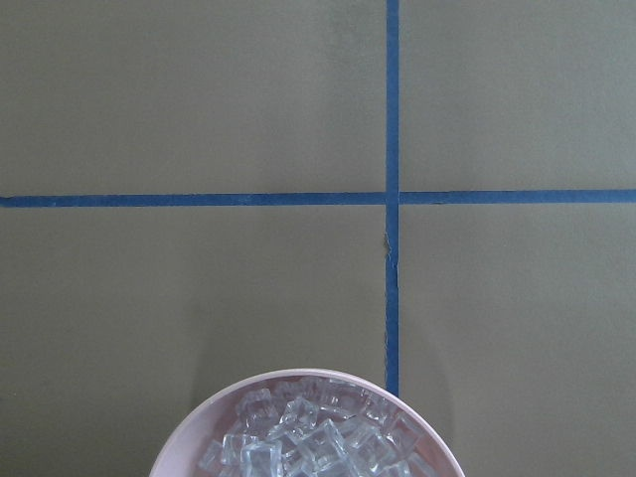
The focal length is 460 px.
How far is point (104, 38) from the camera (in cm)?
40.5
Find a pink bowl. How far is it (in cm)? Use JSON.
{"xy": [211, 419], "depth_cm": 31.0}
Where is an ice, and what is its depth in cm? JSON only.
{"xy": [261, 461], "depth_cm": 29.8}
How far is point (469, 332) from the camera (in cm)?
35.8
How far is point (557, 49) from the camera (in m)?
0.365
